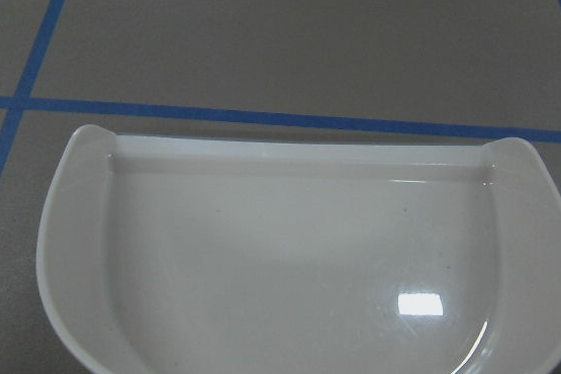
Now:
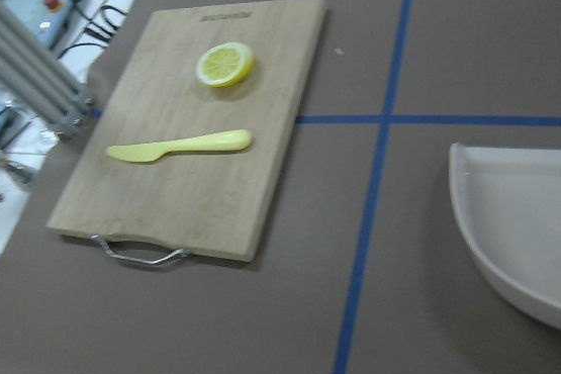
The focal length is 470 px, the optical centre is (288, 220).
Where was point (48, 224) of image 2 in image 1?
out of view
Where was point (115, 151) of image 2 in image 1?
out of view
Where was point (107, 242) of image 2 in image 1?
out of view
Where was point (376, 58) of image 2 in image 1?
[18, 14]
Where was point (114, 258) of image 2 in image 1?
out of view
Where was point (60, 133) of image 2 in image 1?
out of view
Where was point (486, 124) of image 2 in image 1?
[158, 116]
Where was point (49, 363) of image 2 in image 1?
out of view
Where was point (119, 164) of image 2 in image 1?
out of view
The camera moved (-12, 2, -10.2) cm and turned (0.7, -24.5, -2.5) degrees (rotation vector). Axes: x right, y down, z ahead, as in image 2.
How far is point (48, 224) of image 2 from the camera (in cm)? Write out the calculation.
In image 1: out of view, so can't triangulate
Depth ≈ 48.0 cm
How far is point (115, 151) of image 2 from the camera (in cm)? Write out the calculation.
In image 1: out of view, so can't triangulate
Depth ≈ 50.0 cm
